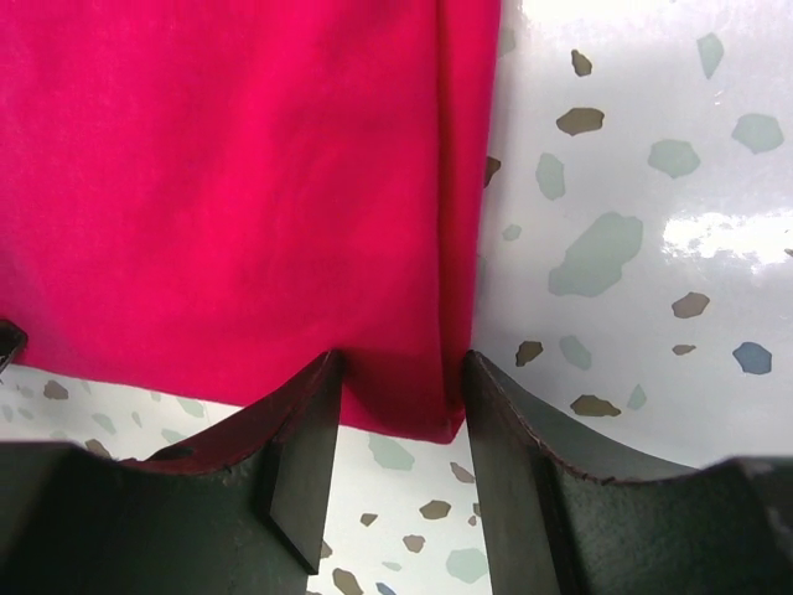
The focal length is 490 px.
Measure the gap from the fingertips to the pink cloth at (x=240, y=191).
6.8 cm
